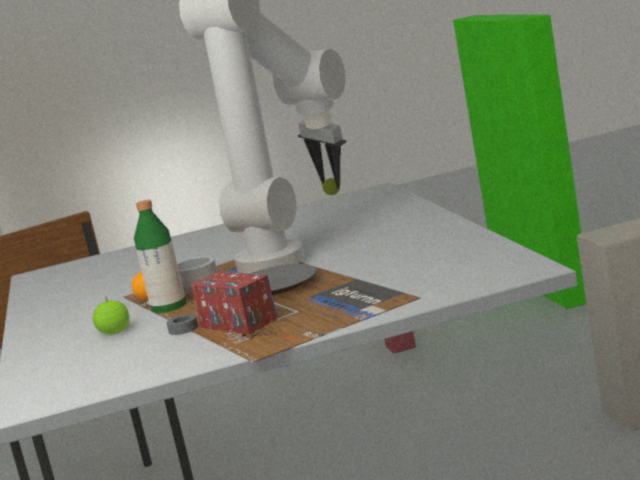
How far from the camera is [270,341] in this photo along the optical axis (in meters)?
1.800

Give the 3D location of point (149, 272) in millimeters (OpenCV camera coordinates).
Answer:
(-324, 62, 2067)

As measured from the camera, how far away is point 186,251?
254.4cm

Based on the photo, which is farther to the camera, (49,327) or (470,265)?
(49,327)

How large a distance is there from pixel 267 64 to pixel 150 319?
22.94 inches

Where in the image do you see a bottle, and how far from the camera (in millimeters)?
(157, 261), 2059 millimeters

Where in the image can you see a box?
[234,302]

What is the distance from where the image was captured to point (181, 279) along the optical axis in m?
2.178

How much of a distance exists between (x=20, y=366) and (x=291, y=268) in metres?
0.550

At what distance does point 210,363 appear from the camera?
176.1cm

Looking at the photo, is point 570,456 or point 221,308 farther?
point 570,456

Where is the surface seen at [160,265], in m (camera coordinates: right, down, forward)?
(-0.302, 0.048, 2.062)

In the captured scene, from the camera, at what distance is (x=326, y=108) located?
235.1cm

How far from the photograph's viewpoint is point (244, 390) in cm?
397.5

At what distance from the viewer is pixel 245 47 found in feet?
7.038

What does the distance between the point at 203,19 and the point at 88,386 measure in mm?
765

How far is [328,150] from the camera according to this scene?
7.913 feet

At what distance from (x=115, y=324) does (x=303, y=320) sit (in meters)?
0.366

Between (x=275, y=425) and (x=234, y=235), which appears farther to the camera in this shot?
(x=275, y=425)
